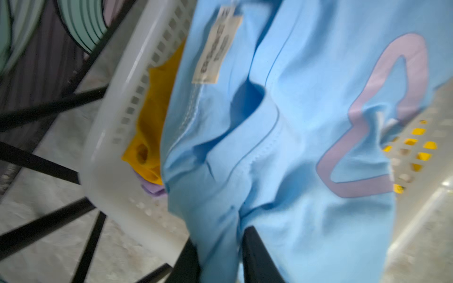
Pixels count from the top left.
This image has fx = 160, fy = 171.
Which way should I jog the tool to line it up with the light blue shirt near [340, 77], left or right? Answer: Right
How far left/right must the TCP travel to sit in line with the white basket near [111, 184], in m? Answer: Left 0.110 metres
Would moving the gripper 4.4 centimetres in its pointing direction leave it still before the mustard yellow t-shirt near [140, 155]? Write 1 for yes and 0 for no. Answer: 1
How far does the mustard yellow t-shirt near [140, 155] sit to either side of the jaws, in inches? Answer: Left 3.3 inches
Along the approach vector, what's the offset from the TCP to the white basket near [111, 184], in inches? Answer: 2.3 inches
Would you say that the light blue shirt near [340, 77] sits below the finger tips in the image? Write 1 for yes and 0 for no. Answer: 0
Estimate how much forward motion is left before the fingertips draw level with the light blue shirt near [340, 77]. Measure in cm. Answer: 7.4 centimetres
